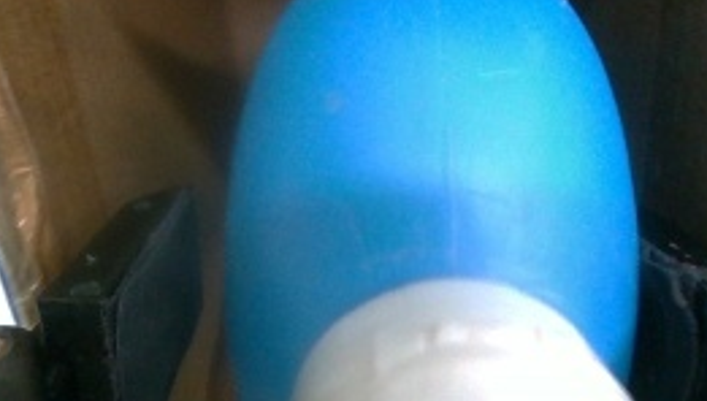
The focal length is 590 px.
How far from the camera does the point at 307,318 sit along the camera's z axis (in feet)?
0.224

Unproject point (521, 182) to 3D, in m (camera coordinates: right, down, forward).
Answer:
(0.019, -0.002, 0.067)

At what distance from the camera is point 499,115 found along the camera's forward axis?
6.8 centimetres

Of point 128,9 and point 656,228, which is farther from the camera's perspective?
point 128,9

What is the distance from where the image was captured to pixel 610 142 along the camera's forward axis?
0.075 m

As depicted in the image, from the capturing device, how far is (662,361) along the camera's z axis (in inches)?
2.94

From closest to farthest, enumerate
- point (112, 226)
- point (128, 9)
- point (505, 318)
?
1. point (505, 318)
2. point (112, 226)
3. point (128, 9)

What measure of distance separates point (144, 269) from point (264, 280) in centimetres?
1.5

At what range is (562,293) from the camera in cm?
6.7

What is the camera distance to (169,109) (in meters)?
0.132

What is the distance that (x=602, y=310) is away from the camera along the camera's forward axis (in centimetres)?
7.0

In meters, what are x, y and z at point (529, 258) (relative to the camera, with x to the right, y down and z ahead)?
(0.019, 0.006, 0.066)

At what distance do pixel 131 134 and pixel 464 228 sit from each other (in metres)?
0.065

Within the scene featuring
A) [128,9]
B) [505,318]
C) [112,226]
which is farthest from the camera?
[128,9]

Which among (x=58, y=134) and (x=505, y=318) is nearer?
(x=505, y=318)

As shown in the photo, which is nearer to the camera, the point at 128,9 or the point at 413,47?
the point at 413,47

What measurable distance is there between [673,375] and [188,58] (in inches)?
5.07

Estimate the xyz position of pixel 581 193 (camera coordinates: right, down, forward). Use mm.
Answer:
(26, -1, 70)

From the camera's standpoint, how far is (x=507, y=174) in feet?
0.219

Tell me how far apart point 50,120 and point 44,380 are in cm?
3.8

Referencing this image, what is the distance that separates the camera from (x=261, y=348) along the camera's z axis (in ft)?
0.238

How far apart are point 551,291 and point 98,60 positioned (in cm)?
8.0
